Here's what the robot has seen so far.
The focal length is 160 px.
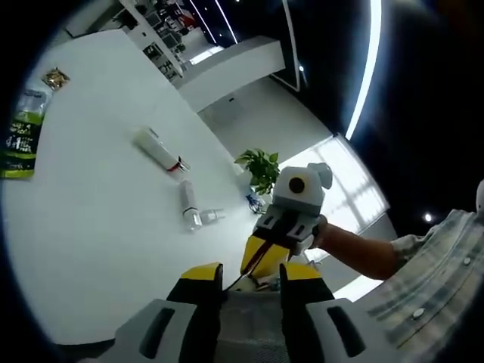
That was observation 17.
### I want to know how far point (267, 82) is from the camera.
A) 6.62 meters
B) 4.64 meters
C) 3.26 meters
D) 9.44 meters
C

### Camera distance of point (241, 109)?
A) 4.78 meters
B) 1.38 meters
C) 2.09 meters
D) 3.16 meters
D

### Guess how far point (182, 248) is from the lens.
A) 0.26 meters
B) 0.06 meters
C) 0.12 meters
A

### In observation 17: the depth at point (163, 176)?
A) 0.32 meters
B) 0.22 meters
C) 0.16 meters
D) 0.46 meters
A

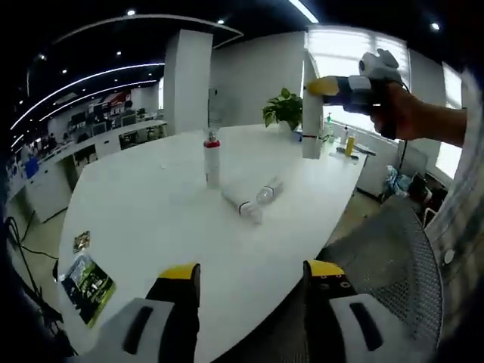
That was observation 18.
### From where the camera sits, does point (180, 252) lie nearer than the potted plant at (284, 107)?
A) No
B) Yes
B

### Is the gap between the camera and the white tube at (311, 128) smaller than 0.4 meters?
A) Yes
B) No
A

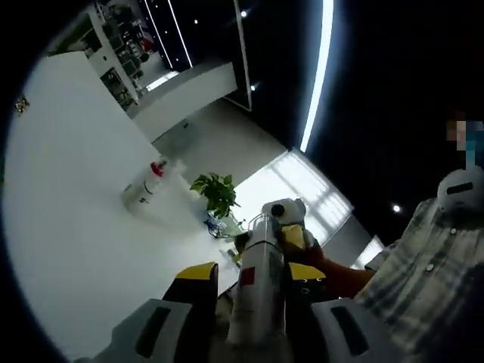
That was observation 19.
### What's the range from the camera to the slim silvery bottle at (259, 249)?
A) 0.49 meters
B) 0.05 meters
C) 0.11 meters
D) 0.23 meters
C

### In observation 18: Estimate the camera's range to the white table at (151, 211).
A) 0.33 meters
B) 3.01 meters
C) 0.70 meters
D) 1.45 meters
A

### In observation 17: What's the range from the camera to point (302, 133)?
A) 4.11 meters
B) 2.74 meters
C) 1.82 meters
B

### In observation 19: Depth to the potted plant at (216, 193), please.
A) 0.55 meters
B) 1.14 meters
B

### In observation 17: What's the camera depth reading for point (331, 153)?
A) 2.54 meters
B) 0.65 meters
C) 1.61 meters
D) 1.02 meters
A

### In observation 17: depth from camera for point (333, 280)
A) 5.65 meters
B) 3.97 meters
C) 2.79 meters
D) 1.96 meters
D

